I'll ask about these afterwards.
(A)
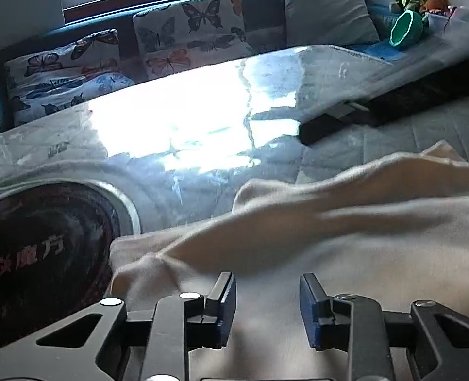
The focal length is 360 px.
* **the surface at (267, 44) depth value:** 199.9 centimetres
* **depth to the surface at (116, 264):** 21.7 centimetres
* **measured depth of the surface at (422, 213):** 20.1 centimetres
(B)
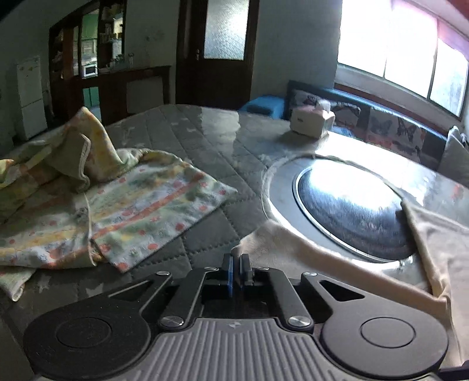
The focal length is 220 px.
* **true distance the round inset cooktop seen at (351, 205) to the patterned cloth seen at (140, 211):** 27.7 centimetres
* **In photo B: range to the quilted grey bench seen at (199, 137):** 41.5 centimetres
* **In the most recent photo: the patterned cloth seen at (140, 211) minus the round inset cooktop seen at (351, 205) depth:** -5.9 centimetres
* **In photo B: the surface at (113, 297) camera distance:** 7.1 centimetres
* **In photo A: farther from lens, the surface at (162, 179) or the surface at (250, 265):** the surface at (162, 179)
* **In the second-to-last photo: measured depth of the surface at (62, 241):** 26.1 centimetres
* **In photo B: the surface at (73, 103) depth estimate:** 267.9 centimetres
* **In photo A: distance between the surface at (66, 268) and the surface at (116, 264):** 5.1 centimetres
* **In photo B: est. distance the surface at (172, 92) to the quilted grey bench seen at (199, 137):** 217.4 centimetres
